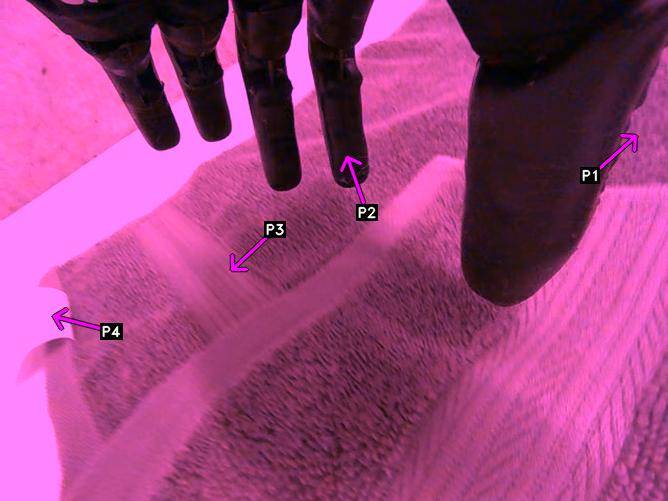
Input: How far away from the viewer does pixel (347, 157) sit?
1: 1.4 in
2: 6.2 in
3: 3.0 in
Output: 2
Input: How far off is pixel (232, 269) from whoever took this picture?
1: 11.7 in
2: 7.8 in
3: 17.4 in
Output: 2
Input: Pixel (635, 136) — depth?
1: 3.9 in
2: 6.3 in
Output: 2
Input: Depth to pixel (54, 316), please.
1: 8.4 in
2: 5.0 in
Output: 1
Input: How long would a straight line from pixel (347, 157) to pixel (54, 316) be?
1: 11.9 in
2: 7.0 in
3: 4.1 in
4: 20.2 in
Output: 2
